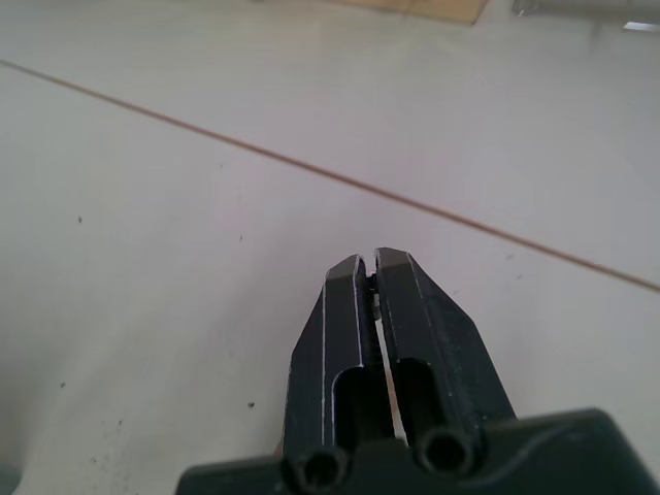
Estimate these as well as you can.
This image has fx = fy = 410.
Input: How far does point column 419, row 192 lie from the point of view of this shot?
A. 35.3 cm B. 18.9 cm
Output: B
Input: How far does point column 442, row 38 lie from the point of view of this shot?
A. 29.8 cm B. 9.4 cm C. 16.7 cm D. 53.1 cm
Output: A
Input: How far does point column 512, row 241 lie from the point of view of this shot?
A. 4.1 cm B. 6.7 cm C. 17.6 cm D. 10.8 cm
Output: C
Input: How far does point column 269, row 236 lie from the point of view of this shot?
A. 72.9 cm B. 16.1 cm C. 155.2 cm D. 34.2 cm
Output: B
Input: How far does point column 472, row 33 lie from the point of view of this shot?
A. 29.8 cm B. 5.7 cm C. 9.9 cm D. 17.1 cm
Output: A
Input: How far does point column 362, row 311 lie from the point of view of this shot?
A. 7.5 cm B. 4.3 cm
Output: A
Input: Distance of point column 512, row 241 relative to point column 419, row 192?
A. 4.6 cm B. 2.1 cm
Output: A
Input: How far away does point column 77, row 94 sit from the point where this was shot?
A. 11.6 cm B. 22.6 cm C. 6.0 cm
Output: B
